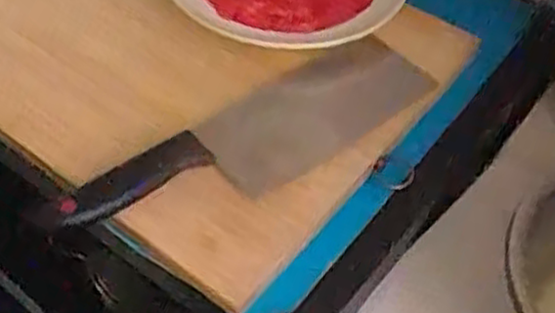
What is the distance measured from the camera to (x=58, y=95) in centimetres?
54.2

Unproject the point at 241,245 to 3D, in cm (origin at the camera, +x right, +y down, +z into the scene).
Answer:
(-2.3, 5.6, 46.9)

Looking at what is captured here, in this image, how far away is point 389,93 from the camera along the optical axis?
52.9 centimetres

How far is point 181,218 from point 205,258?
0.125ft

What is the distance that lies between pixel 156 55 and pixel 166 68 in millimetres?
15

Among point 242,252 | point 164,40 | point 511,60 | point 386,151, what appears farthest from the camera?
point 511,60

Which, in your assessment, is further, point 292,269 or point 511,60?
point 511,60

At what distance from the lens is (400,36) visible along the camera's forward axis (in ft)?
2.052

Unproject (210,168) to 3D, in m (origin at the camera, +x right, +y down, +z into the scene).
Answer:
(-0.046, 0.008, 0.500)

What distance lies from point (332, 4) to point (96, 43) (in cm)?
19.1

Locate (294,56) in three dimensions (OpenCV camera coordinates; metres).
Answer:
(0.013, -0.076, 0.553)

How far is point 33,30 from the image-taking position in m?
0.586

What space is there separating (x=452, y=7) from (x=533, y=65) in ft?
0.473

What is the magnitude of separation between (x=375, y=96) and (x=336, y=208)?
0.297ft

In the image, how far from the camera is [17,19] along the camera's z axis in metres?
0.591

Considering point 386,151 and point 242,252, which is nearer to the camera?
point 242,252

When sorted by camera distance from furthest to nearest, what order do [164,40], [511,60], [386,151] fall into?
[511,60]
[164,40]
[386,151]

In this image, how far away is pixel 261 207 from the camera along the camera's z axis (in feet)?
1.584

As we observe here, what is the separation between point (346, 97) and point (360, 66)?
0.029m

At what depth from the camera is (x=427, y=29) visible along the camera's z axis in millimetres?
618

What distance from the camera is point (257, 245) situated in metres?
0.469

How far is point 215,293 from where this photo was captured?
445 millimetres
